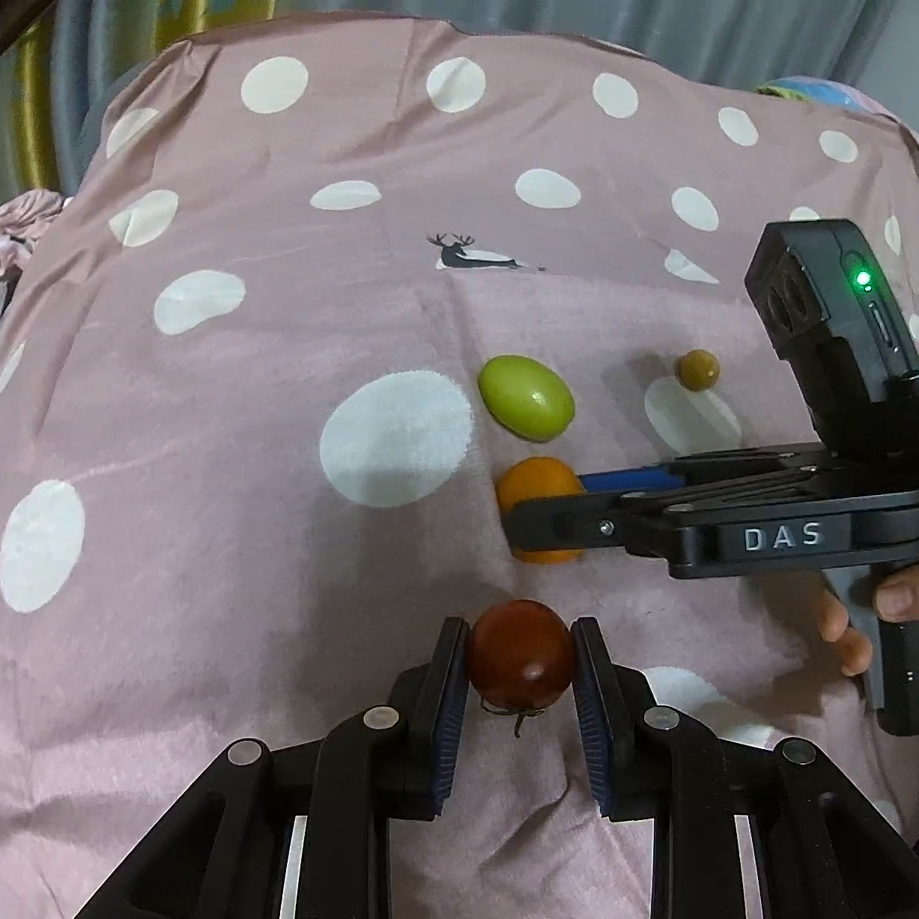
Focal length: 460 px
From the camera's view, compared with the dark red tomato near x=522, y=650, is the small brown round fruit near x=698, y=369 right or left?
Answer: Right.
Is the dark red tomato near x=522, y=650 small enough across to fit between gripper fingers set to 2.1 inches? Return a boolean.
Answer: True
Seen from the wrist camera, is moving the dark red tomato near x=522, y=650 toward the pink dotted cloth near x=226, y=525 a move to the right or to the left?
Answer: Left.
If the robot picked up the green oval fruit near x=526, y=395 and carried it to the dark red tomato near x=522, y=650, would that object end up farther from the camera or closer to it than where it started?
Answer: Closer.
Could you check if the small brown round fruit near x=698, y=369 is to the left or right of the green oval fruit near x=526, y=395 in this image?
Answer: Right.
